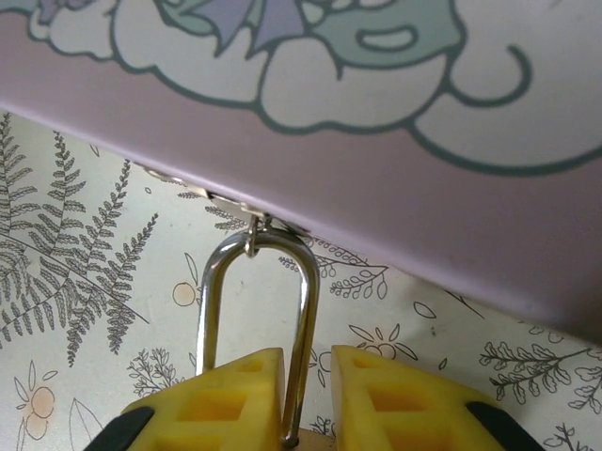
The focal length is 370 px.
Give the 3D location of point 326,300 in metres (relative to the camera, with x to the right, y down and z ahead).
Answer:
(0.007, 0.022, 0.108)

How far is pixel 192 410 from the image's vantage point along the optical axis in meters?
0.07

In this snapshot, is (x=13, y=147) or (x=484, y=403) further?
(x=13, y=147)

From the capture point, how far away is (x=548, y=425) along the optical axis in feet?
0.29

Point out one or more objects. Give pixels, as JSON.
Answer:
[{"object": "tiny padlock", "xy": [305, 319]}]

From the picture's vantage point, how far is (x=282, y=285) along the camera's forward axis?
113 mm

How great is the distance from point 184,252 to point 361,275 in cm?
6.0

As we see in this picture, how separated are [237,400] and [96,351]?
0.268ft

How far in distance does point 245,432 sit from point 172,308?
0.07 m

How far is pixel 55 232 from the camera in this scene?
0.464 ft

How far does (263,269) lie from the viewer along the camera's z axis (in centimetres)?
11.5

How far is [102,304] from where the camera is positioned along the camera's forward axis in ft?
0.43

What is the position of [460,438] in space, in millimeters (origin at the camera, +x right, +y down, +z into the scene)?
(24, 32, 55)

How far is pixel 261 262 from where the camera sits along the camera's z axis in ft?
0.38

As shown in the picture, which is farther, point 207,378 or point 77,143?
point 77,143

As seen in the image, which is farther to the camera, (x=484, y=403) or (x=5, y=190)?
(x=5, y=190)

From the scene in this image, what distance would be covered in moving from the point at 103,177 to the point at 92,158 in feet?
0.04

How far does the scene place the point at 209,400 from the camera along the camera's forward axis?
7.2 cm
